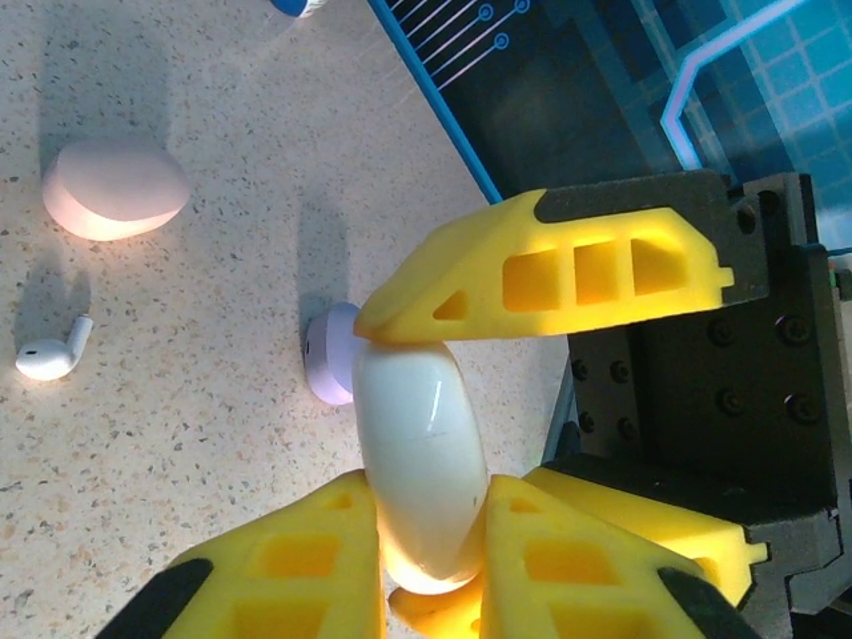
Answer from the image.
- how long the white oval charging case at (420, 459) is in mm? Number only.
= 39
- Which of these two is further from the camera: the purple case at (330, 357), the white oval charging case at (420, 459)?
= purple case
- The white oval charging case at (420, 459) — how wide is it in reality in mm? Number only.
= 19
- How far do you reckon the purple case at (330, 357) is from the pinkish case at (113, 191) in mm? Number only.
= 128
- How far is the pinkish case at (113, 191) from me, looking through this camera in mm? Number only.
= 217
